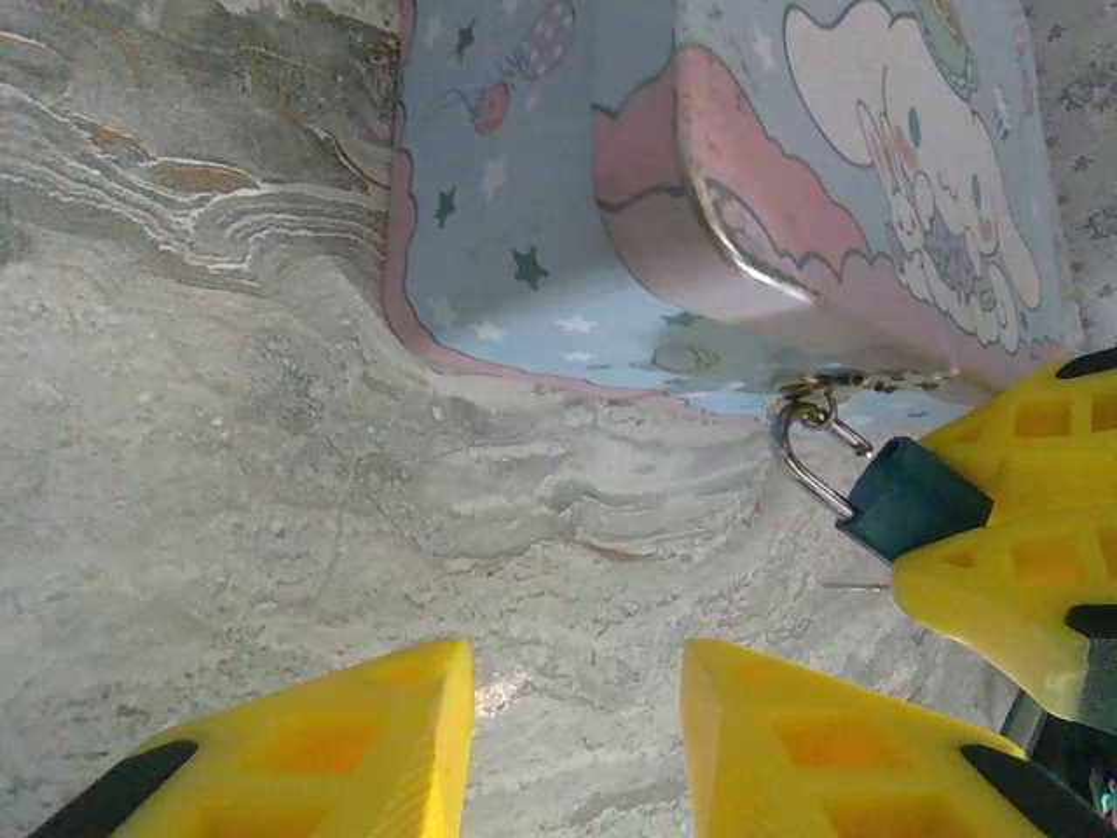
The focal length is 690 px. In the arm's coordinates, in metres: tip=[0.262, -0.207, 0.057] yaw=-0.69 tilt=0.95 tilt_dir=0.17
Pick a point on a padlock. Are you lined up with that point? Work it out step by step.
Padlock: at (910, 501)
Where the gripper would land if it went straight down: (408, 649)
Gap right in the image ≈ 0.080 m
Gap up in the image ≈ 0.029 m
Image right, in the arm's axes = (cos(yaw), sin(yaw)) = (cos(-0.69), sin(-0.69)) = (0.771, -0.637)
Image up, in the arm's axes = (-sin(yaw), cos(yaw)) = (0.637, 0.771)
Move = gap right × image right + gap up × image up = 0.080 × (0.771, -0.637) + 0.029 × (0.637, 0.771) = (0.080, -0.029) m
New position = tip + move = (0.262, -0.207) + (0.080, -0.029) = (0.342, -0.236) m
Distance to move = √(0.080² + (-0.029)²) = 0.085 m
Lined up (within 0.02 m)? 0.085 ≥ 0.02, so no
